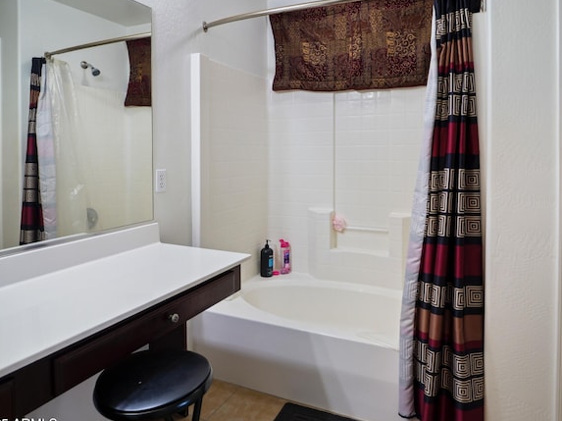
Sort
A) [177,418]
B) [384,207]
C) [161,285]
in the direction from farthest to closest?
[384,207] > [177,418] > [161,285]

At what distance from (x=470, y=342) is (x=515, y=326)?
176 millimetres

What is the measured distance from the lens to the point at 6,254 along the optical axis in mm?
1331

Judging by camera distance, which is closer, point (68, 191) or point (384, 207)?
point (68, 191)

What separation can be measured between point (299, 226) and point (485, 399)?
63.4 inches

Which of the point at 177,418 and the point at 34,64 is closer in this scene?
the point at 34,64

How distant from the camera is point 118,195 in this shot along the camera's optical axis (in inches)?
69.8

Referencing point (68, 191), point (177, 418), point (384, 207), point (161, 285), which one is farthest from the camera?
point (384, 207)

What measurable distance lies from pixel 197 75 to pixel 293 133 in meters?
0.90

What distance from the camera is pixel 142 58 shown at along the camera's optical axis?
1.84 m

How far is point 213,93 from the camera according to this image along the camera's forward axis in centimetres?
229

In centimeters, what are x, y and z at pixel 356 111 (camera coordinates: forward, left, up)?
(262, -50, 66)

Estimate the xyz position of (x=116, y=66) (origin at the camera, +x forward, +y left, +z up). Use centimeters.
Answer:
(174, 72, 63)

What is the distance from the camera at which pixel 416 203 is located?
1629 millimetres

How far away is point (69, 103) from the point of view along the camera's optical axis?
1553 millimetres

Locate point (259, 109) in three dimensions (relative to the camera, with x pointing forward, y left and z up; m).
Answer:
(2.78, 0.15, 0.71)

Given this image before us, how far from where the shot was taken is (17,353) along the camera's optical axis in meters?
0.83

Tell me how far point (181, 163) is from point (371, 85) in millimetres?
1289

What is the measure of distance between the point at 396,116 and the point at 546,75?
113cm

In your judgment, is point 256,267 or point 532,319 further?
point 256,267

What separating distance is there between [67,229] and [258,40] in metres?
1.86

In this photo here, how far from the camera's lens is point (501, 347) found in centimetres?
150

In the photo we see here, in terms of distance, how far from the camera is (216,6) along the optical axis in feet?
7.67
